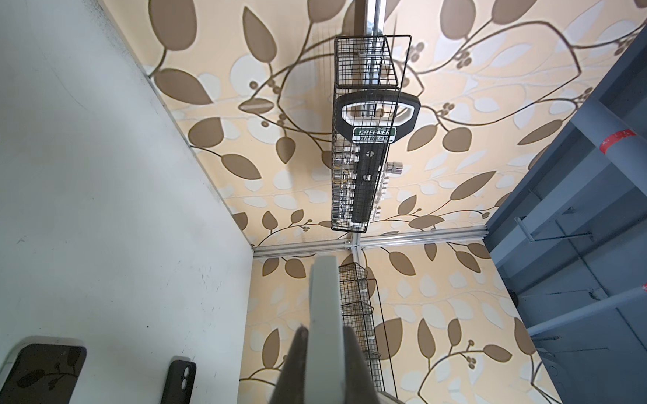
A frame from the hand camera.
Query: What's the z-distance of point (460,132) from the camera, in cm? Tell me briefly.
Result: From where the picture was taken, point (460,132) is about 63.0 cm away.
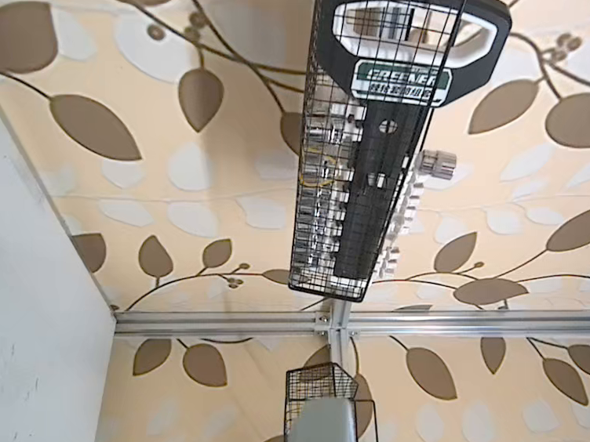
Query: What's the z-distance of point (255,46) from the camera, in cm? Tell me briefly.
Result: From where the picture was taken, point (255,46) is about 56.8 cm away.
